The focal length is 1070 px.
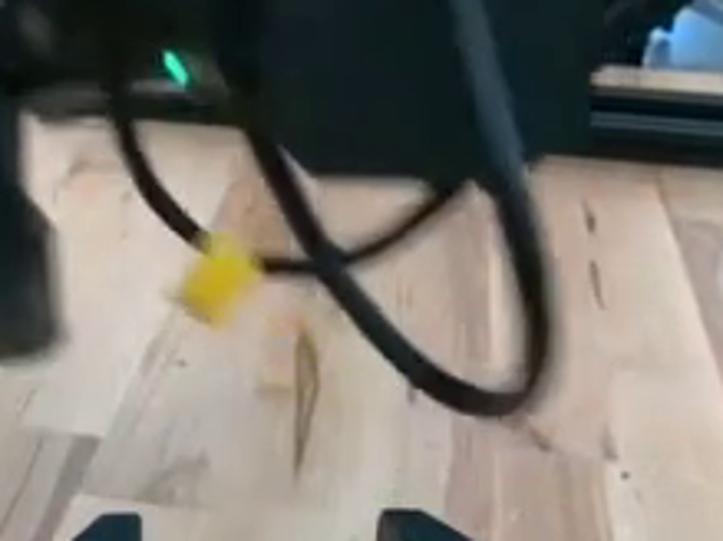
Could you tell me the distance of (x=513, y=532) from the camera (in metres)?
0.346

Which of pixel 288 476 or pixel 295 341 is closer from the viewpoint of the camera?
pixel 288 476

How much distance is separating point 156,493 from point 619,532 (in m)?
0.148

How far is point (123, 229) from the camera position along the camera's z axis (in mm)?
517

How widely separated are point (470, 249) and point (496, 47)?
0.339 m

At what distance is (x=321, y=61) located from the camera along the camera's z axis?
0.188 m

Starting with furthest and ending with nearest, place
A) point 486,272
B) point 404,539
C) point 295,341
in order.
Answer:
1. point 486,272
2. point 295,341
3. point 404,539

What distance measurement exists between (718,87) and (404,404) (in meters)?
0.418

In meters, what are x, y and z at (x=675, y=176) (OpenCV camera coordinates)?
(0.165, -0.049, 0.628)

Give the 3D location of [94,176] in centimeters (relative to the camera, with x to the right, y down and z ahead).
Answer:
(-14.6, -5.1, 57.3)

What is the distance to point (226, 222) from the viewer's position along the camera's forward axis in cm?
53.2

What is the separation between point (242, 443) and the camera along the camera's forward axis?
0.372 metres

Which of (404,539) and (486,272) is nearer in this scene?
(404,539)

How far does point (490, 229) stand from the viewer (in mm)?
548

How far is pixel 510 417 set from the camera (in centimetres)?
38.6

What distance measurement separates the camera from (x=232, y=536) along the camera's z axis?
0.329m

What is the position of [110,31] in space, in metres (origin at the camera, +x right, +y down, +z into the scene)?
(-0.056, -0.053, 0.236)

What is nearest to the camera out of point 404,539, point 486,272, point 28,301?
point 404,539

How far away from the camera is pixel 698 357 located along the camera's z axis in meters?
0.456

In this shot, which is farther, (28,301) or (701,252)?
(701,252)

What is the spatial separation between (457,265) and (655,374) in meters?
0.108

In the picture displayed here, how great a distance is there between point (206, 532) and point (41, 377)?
0.110 metres

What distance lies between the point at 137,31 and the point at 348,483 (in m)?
0.179
